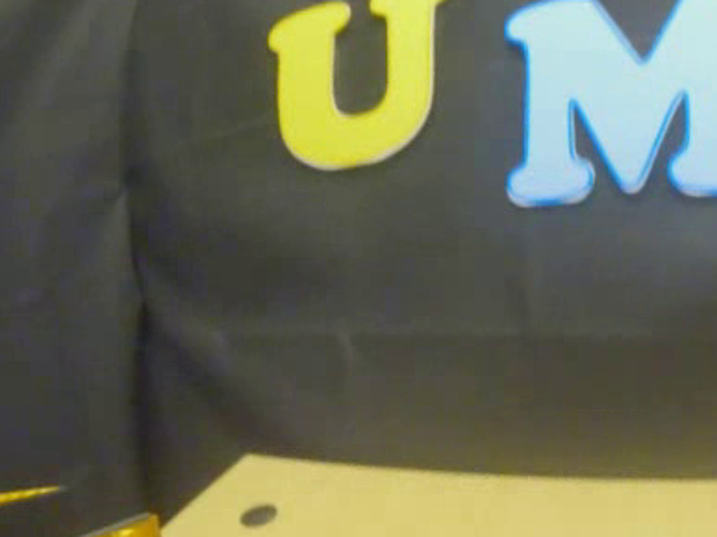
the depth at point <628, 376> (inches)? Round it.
~25 in
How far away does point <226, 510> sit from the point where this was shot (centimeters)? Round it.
~75 cm
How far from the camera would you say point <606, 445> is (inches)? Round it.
~26 in
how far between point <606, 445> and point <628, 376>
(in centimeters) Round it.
~11 cm
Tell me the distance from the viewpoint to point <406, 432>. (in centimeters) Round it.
~82 cm
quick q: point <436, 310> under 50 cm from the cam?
nope
